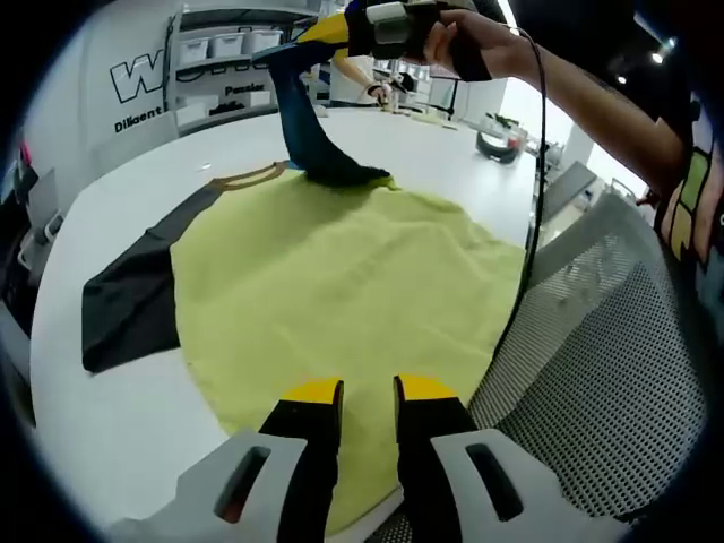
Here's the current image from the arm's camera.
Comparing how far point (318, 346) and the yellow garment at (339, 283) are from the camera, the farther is the yellow garment at (339, 283).
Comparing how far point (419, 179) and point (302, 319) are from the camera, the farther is point (419, 179).
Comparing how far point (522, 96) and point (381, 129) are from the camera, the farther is point (522, 96).
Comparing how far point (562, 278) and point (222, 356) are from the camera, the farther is point (562, 278).
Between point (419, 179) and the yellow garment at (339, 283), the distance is 299 mm.
